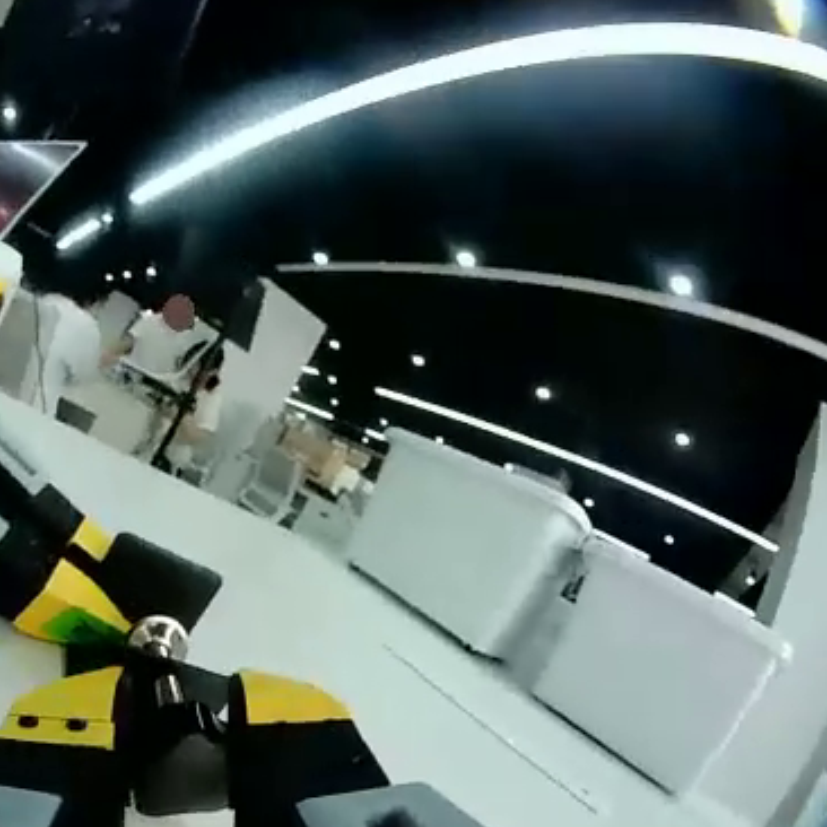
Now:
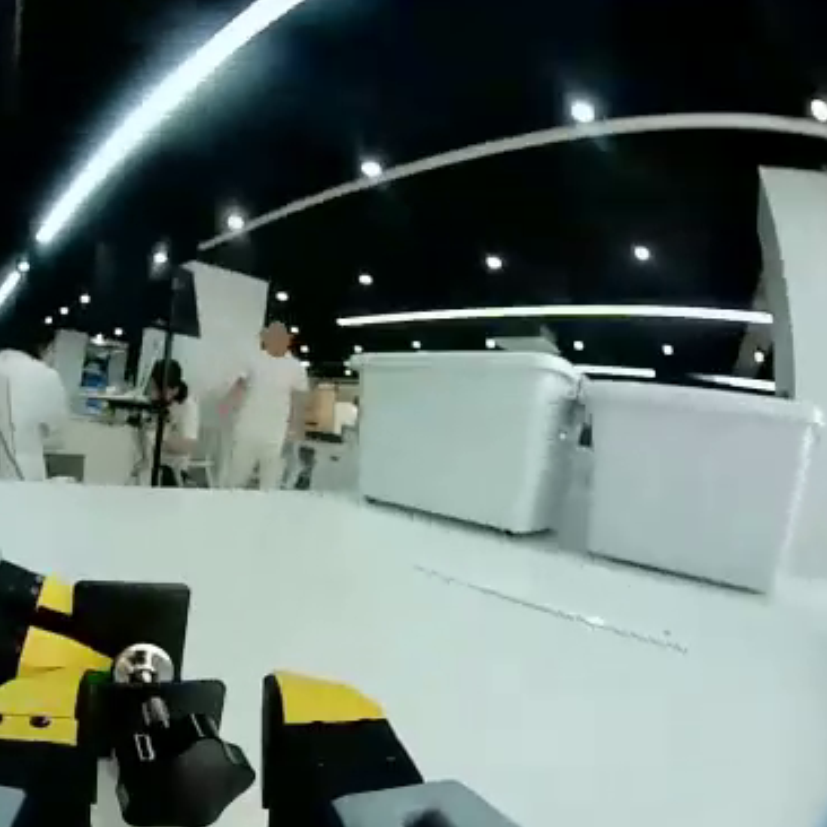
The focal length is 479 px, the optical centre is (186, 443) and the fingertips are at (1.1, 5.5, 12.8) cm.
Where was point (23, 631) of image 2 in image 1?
[54, 561]
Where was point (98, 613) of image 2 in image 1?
[129, 570]
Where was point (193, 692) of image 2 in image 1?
[204, 682]
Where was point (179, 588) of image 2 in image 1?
[214, 576]
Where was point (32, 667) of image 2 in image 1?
[53, 600]
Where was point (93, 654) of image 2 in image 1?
[115, 610]
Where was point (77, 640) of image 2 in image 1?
[103, 590]
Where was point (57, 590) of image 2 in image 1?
[92, 534]
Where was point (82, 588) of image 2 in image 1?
[122, 540]
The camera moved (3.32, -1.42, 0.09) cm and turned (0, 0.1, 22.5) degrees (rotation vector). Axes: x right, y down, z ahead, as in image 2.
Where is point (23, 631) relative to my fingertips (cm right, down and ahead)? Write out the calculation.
In image 1: (54, 561)
Lens distortion: too large to triangulate
Depth ≈ 16.7 cm
Right of the camera ≈ -6.3 cm
Down from the camera ≈ 7.3 cm
Offset = (right, down, depth) − fingertips = (-6.3, 7.3, 16.7) − (1.1, 5.5, 12.8) = (-7.4, 1.8, 3.9) cm
Is that point where the fingertips would close? no
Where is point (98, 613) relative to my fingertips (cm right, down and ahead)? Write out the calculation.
In image 1: (129, 570)
Lens distortion: small
Corrected for the turn = (129, 570) rotated by (0, -0.1, -22.5) degrees = (181, 582)
Parallax in x = 181 − 98 = 83 px
Pixels from centre = 181 − 186 = -5 px
Depth = (focal length × move right − pixels from centre × move ahead) / parallax = (479 × 3.32 − (-5) × 0.09) / 83 = (1590.28 − (-0.45)) / 83 = 1590.73 / 83 = 19.2 cm
Right of the camera ≈ -3.7 cm
Down from the camera ≈ 7.2 cm
Offset = (right, down, depth) − fingertips = (-3.7, 7.2, 19.2) − (1.1, 5.5, 12.8) = (-4.8, 1.7, 6.4) cm
Is that point where the fingertips would close? no
